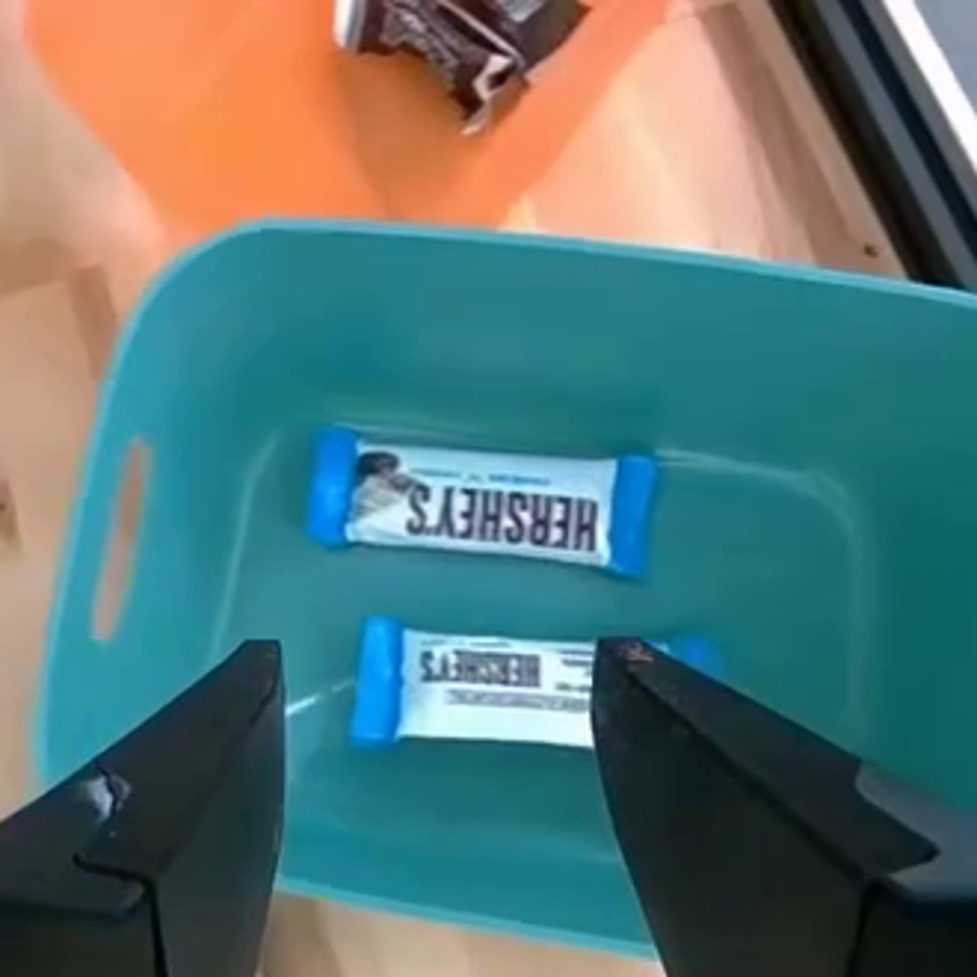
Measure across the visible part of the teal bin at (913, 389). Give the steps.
True size ≈ 14.6 cm
Edge pixels: (569, 942), (638, 250)
Apparent size = √((638 - 569)² + (942 - 250)²) = 695 px
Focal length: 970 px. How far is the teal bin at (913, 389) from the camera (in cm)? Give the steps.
Depth = focal length · true size / apparent size = 970 · 14.6 / 695 = 20.4 cm
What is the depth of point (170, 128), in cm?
31.0
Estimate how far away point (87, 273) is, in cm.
30.1
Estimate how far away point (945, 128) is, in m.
0.273
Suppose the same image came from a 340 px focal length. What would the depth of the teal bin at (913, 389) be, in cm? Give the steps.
Depth = focal length · true size / apparent size = 340 · 14.6 / 695 = 7.1 cm
